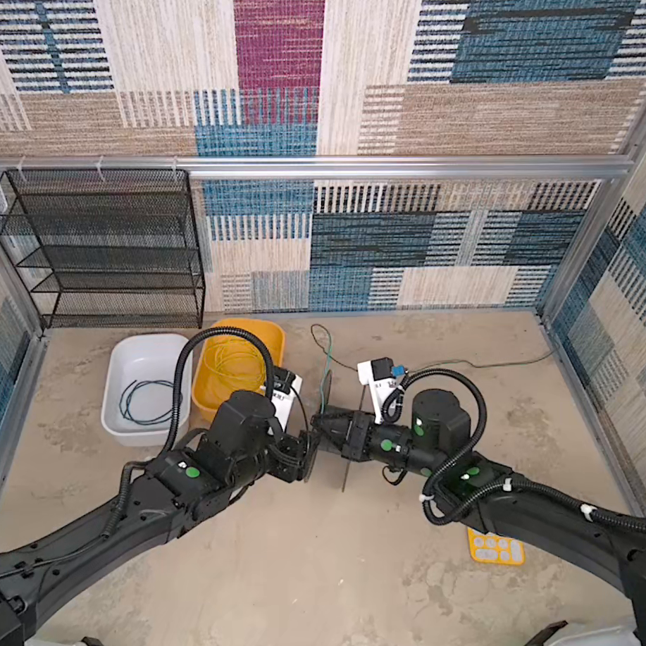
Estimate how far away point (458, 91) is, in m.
0.901
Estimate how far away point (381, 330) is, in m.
1.216
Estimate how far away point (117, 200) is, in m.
1.046
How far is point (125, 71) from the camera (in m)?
0.854
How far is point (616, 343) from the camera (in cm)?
105.0
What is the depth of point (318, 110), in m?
0.921
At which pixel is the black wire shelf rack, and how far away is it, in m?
(96, 246), 1.123 m
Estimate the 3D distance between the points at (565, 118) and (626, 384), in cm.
50.4
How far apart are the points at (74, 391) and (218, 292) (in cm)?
38.2
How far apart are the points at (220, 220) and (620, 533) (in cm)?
86.6
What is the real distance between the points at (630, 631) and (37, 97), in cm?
107.8
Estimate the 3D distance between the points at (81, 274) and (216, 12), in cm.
59.5
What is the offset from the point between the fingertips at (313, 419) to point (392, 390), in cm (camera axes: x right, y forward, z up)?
10.6, -5.7, 4.6
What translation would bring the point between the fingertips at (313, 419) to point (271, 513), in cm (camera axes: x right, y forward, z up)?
-6.3, 13.4, -17.9
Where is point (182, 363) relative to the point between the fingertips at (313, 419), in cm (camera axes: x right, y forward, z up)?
-17.0, -15.9, 8.3
